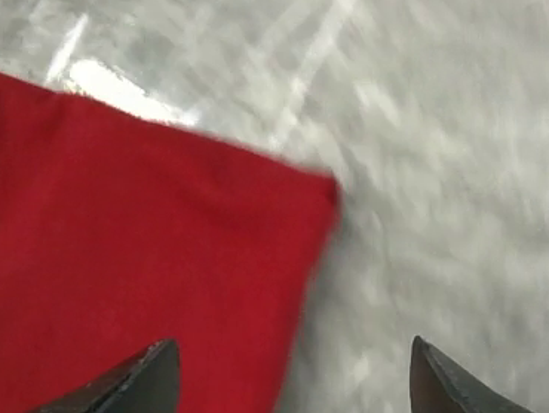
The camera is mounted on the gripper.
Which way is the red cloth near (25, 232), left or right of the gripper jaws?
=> left
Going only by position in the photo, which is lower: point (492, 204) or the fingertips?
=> the fingertips
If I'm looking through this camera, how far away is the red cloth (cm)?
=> 24.0 centimeters
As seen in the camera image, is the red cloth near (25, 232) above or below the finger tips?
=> above
